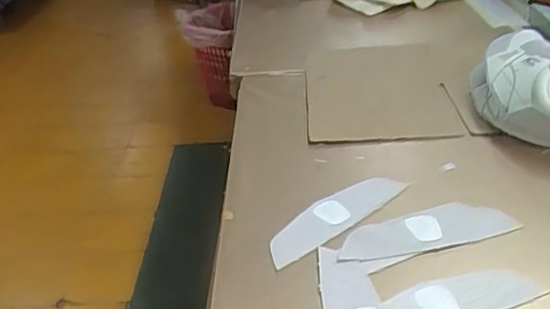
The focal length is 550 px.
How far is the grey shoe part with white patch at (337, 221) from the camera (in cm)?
60.6
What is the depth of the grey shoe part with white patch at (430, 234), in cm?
56.8
